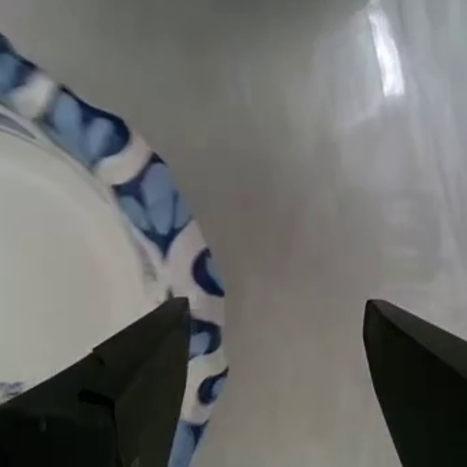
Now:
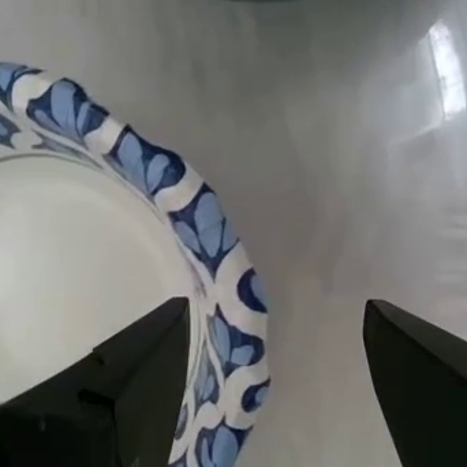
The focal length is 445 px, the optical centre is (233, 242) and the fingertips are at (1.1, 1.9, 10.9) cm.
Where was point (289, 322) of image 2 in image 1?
[244, 306]
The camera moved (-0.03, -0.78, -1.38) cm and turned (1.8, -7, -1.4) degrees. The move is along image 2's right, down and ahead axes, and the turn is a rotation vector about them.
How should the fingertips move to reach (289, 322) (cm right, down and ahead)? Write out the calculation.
Same point in image 1: (244, 306)
Lens distortion: small
With the camera's turn undone = (244, 306) rotated by (-1.8, 7, 1.4) degrees = (297, 322)
Shift in x = 297 - 289 = 8 px, too small to triangulate
Depth by eye ≈ 14.4 cm
Right of the camera = (x - centre x) × depth / focal length = (289 - 233) × 14.4 / 445 = 1.8 cm
Down from the camera = (y - centre y) × depth / focal length = (322 - 242) × 14.4 / 445 = 2.6 cm
From the fingertips = (right, down, depth) - fingertips = (1.8, 2.6, 14.4) - (1.1, 1.9, 10.9) = (0.7, 0.7, 3.5) cm
Between the fingers? no
